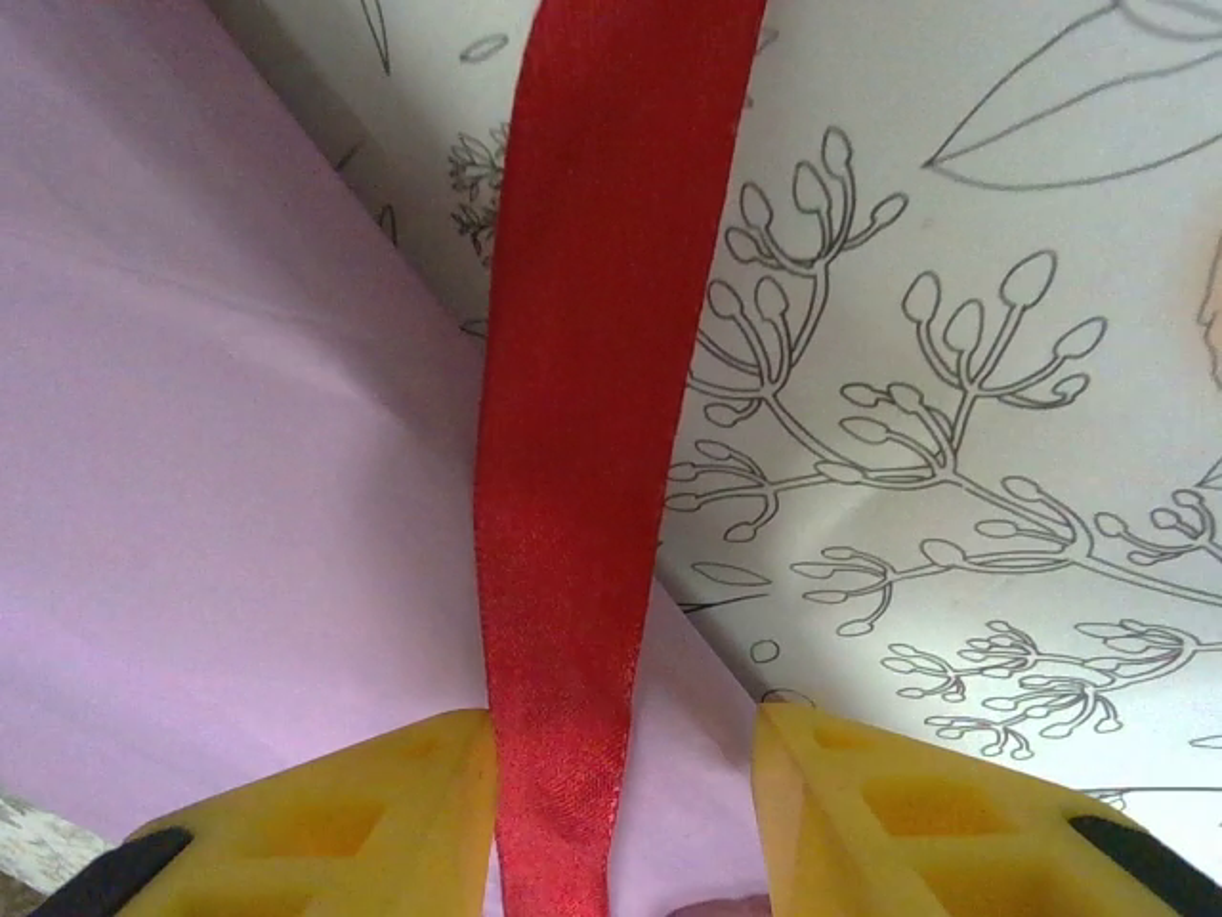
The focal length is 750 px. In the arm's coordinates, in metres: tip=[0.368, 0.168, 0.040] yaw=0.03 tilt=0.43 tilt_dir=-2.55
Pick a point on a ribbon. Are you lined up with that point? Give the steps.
Ribbon: pixel (592, 383)
Spot straight below the gripper: (665, 644)
Offset right in the picture ~ -0.011 m
Offset up in the picture ~ 0.040 m
Picture right, in the arm's axes = (cos(yaw), sin(yaw)) = (cos(0.03), sin(0.03)) = (1.000, 0.030)
Picture up, in the arm's axes = (-sin(yaw), cos(yaw)) = (-0.030, 1.000)
Move = offset right * picture right + offset up * picture up = -0.011 * (1.000, 0.030) + 0.040 * (-0.030, 1.000) = (-0.012, 0.040) m
Target = tip + move = (0.368, 0.168) + (-0.012, 0.040) = (0.356, 0.208) m
Length of the move = sqrt((-0.012)**2 + 0.040**2) = 0.042 m
Lined up (within 0.02 m)? 0.042 >= 0.02, so no
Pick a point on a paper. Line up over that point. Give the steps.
Paper: pixel (193, 478)
Spot straight below the gripper: (665, 644)
Offset right in the picture ~ -0.067 m
Offset up in the picture ~ 0.019 m
Picture right, in the arm's axes = (cos(yaw), sin(yaw)) = (cos(0.03), sin(0.03)) = (1.000, 0.030)
Picture up, in the arm's axes = (-sin(yaw), cos(yaw)) = (-0.030, 1.000)
Move = offset right * picture right + offset up * picture up = -0.067 * (1.000, 0.030) + 0.019 * (-0.030, 1.000) = (-0.068, 0.017) m
Target = tip + move = (0.368, 0.168) + (-0.068, 0.017) = (0.300, 0.185) m
Length of the move = sqrt((-0.068)**2 + 0.017**2) = 0.070 m
Lined up to begin with (within 0.02 m)? 0.070 >= 0.02, so no
